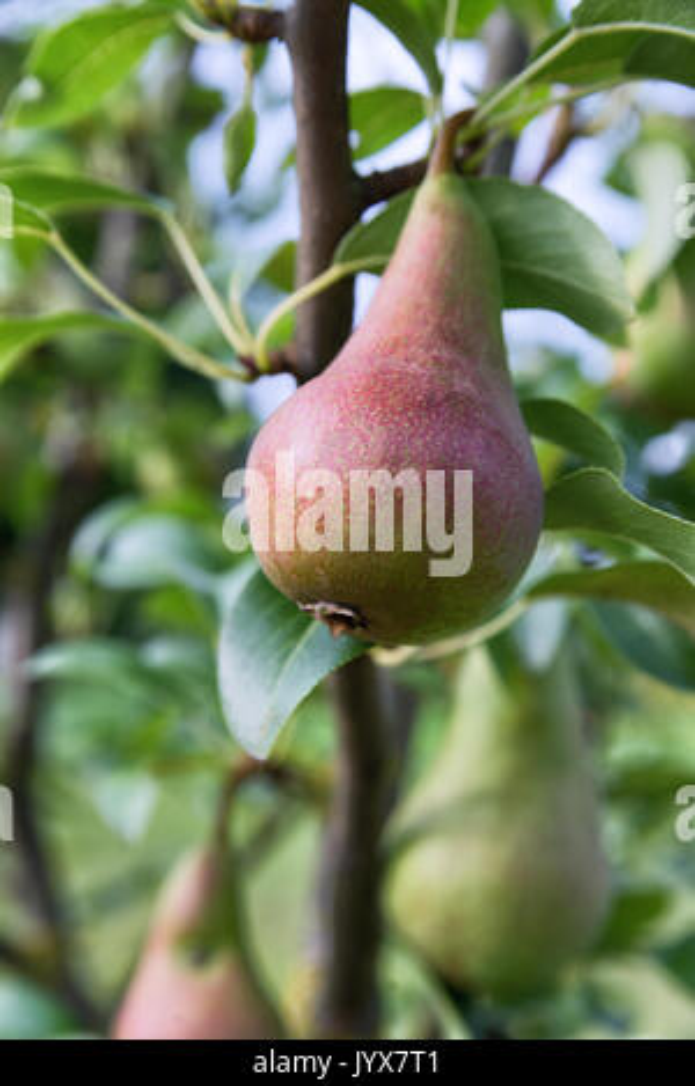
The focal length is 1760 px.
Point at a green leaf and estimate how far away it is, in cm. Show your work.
Position in the image: (527, 253)
Opposite edges: (360, 223), (624, 281)
Apparent span = √((624 − 360)² + (281 − 223)²) = 270 px
Physical span ≈ 6.0 cm
Depth = focal length × physical span / apparent span = 1760 × 6.0 / 270 = 39.1 cm
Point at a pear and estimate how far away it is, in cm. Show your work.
Position in the image: (413, 429)
Opposite edges: (367, 637), (455, 119)
Apparent span = √((455 − 367)² + (637 − 119)²) = 525 px
Physical span ≈ 10.5 cm
Depth = focal length × physical span / apparent span = 1760 × 10.5 / 525 = 35.2 cm
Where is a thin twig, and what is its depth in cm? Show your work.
Position in the image: (559, 142)
Opposite edges: (538, 184), (573, 109)
Apparent span = √((573 − 538)² + (184 − 109)²) = 83 px
Physical span ≈ 2.4 cm
Depth = focal length × physical span / apparent span = 1760 × 2.4 / 83 = 50.9 cm
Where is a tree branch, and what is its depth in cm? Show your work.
Position in the image: (355, 850)
Opposite edges: (341, 1036), (369, 661)
Apparent span = √((369 − 341)² + (1036 − 661)²) = 376 px
Physical span ≈ 11.3 cm
Depth = focal length × physical span / apparent span = 1760 × 11.3 / 376 = 52.9 cm
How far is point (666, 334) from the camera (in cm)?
57.4
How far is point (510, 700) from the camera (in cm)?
60.0
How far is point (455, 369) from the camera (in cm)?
35.7
